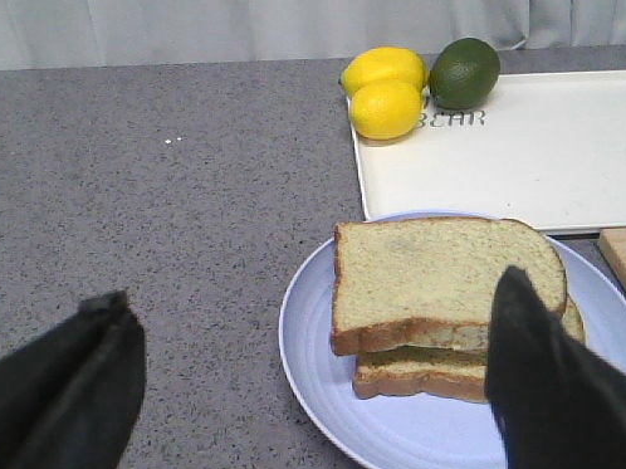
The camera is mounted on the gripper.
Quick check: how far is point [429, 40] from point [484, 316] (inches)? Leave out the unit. 19.8
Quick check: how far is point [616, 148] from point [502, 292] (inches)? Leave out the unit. 21.3
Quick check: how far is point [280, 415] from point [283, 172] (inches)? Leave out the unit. 10.0
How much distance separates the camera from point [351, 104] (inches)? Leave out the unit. 23.3
